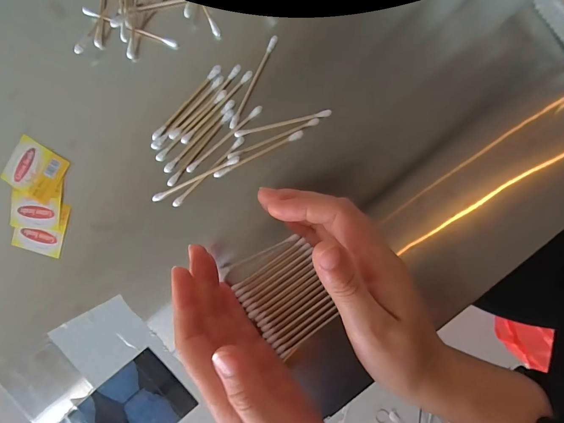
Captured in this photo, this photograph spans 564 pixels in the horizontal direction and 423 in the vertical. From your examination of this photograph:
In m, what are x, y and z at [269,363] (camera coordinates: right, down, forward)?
(-0.009, 0.108, 0.235)

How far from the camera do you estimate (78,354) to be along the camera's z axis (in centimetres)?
26.4

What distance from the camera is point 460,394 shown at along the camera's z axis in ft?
0.611

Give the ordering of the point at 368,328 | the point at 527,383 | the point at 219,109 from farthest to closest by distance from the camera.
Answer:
the point at 219,109 → the point at 527,383 → the point at 368,328

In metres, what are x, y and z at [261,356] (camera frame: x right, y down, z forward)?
(-0.014, 0.103, 0.234)

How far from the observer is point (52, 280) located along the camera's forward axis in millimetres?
260

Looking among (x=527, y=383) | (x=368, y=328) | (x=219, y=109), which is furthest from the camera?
(x=219, y=109)

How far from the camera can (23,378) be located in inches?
10.47

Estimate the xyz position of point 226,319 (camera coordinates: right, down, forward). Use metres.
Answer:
(-0.038, 0.075, 0.229)

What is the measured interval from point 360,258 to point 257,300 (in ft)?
0.337

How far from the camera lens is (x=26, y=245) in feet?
0.849

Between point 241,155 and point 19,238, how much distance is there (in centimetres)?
18.8

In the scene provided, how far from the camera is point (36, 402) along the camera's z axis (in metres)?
0.266

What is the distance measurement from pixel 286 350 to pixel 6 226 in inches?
9.49

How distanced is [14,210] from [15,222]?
0.010 meters

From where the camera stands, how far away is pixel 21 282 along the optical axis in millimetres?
264

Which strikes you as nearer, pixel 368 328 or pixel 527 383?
pixel 368 328

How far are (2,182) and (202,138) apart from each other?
16.1 cm

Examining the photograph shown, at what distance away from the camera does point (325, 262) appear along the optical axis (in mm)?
165

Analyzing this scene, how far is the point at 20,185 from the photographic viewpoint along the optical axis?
0.254 metres

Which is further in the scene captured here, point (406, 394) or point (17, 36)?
point (17, 36)

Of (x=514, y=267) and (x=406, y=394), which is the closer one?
(x=406, y=394)

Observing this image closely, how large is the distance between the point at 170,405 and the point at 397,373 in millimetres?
184
